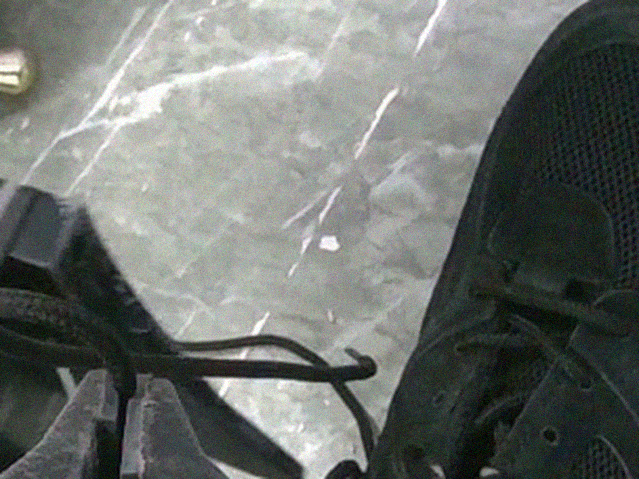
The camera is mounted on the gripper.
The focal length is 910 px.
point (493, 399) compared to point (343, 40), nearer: point (493, 399)
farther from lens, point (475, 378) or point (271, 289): point (271, 289)
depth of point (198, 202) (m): 0.397
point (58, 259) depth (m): 0.213
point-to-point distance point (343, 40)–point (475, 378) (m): 0.176
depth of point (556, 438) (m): 0.220
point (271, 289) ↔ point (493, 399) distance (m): 0.153
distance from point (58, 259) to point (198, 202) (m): 0.186
